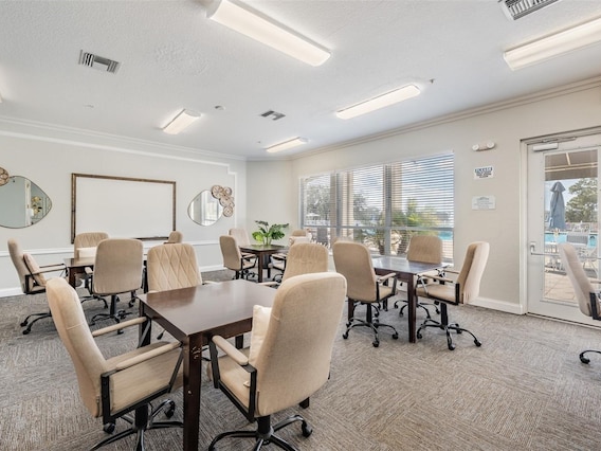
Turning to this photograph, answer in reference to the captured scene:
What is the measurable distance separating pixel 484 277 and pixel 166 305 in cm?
413

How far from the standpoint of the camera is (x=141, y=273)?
10.6 feet

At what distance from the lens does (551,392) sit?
7.05ft

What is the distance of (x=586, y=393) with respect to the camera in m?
2.15

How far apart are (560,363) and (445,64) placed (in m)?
2.91

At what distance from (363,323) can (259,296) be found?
155cm

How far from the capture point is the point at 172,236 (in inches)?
197

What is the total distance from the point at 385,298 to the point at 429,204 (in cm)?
240

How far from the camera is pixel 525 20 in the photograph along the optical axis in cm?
232

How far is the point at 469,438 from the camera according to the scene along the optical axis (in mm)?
1678

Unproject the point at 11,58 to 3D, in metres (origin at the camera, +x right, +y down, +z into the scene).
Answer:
(-2.76, -1.58, 2.56)

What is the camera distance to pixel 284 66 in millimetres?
2852

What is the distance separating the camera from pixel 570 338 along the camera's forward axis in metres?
3.09

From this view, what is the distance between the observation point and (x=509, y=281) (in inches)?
153

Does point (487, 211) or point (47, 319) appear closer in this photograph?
point (47, 319)

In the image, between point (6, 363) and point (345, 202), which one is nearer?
point (6, 363)

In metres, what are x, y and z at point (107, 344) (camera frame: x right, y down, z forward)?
(-1.89, 1.16, 2.68)

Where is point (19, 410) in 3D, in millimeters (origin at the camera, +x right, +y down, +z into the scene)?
(-1829, 1201, 1755)

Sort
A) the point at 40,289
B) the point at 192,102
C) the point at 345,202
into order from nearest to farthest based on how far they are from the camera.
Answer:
the point at 40,289 → the point at 192,102 → the point at 345,202

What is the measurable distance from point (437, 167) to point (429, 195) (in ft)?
1.46

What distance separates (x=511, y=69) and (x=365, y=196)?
297 cm

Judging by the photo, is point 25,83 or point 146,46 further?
point 25,83

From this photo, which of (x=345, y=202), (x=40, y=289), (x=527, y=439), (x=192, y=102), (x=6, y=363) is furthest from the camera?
(x=345, y=202)
